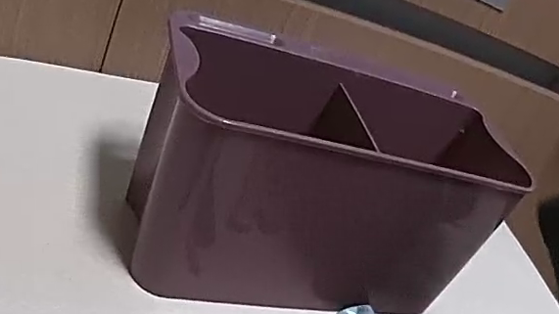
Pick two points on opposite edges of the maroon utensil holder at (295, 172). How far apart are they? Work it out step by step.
Actual size ~ 13.4 cm
Edge pixels: (300, 307), (361, 60)
Size in pixels = sqrt((361 - 300)**2 + (307 - 60)**2) = 254 px
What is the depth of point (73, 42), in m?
0.382
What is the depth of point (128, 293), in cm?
27.4
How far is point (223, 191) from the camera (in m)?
0.244
